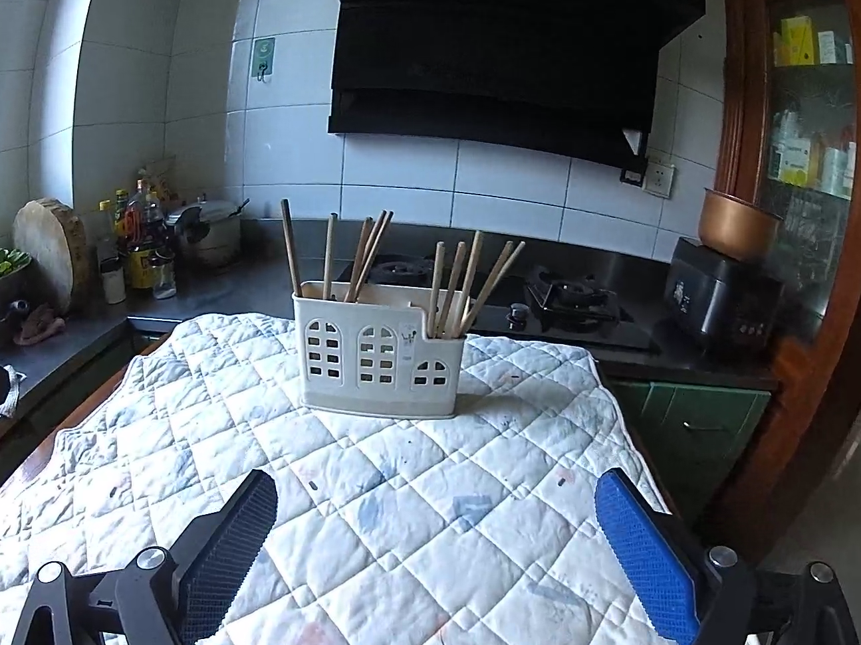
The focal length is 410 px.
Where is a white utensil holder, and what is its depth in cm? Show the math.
Position in the image: (369, 356)
Endpoints: (298, 345), (461, 356)
Span in pixels = sqrt((461 - 298)**2 + (356 - 345)**2) = 163 px
Physical span ~ 19.1 cm
Distance from the camera = focal length * physical span / span in pixels = 410 * 19.1 / 163 = 48.0 cm
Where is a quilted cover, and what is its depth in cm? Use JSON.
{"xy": [435, 605], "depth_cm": 28.1}
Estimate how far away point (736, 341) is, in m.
0.789
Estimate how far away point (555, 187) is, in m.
1.108
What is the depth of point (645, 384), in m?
0.774
